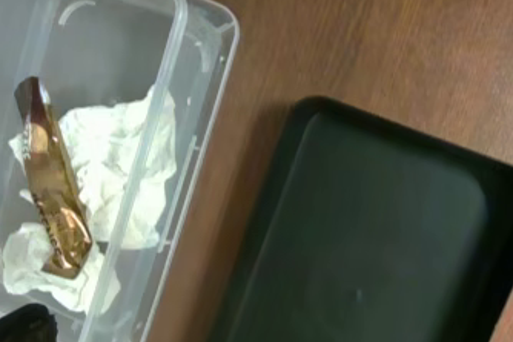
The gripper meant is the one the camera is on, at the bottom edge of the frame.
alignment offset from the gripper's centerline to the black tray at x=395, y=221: 79 mm to the right, 138 mm down.
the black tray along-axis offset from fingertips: 255 mm.
